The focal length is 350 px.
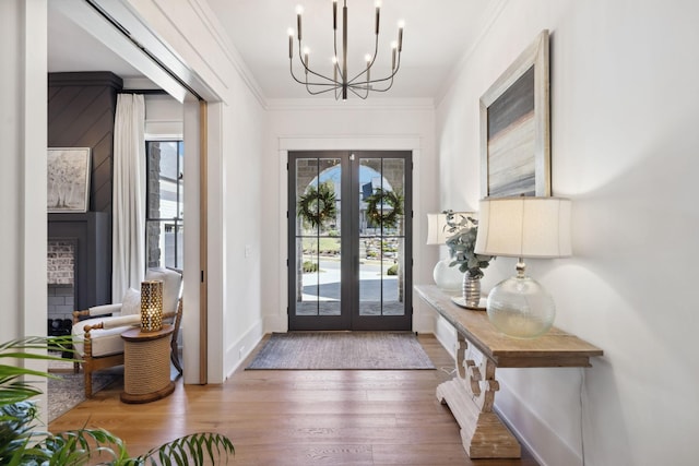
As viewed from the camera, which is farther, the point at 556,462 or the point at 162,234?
the point at 162,234

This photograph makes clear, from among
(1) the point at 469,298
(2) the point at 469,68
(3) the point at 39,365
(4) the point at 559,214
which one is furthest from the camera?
(2) the point at 469,68

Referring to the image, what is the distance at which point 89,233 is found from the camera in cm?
356

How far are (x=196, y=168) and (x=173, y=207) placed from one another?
5.14ft

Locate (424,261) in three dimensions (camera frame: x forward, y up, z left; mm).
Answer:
(4125, -335, -883)

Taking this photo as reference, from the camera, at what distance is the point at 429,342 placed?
12.5 ft

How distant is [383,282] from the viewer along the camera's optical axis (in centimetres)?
421

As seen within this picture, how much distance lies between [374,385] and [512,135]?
2.05 metres

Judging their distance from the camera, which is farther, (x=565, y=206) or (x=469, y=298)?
(x=469, y=298)

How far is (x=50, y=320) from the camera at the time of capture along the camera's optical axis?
3.64 metres

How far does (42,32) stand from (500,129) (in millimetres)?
2336

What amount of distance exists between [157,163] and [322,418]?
3376mm

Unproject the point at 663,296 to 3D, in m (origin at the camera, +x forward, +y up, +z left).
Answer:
(1.11, -0.20, -1.00)

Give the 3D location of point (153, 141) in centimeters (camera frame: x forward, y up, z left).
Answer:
(399, 105, 224)

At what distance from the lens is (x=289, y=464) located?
1825mm

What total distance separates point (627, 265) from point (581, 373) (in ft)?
1.84

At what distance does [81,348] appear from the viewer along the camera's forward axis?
8.95 feet

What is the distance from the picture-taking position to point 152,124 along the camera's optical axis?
3852 mm

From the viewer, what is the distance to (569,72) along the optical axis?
1.62 meters

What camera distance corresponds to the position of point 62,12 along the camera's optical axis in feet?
5.33

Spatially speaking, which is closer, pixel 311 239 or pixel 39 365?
pixel 39 365

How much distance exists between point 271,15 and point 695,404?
3.00 m

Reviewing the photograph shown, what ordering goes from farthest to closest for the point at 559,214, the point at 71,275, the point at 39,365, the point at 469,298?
1. the point at 71,275
2. the point at 469,298
3. the point at 559,214
4. the point at 39,365
